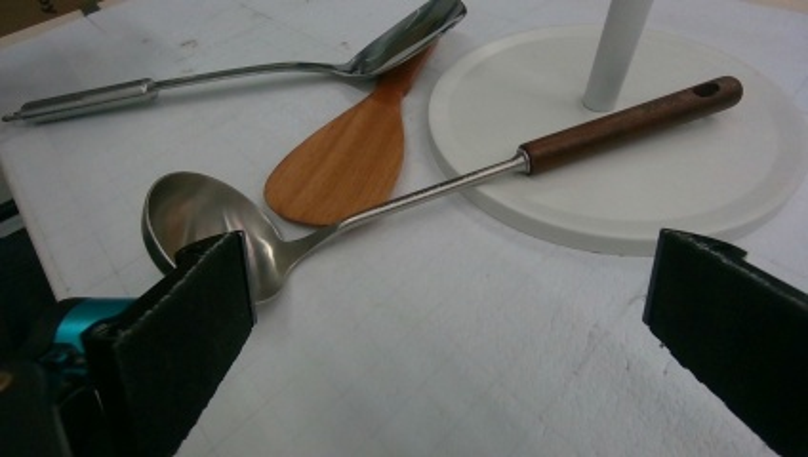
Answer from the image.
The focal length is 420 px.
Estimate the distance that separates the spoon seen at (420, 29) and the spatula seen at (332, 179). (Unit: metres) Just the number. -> 0.132
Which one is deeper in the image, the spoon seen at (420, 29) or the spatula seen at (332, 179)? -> spoon
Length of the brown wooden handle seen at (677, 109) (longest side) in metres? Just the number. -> 0.121
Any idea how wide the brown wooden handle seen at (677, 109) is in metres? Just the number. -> 0.016
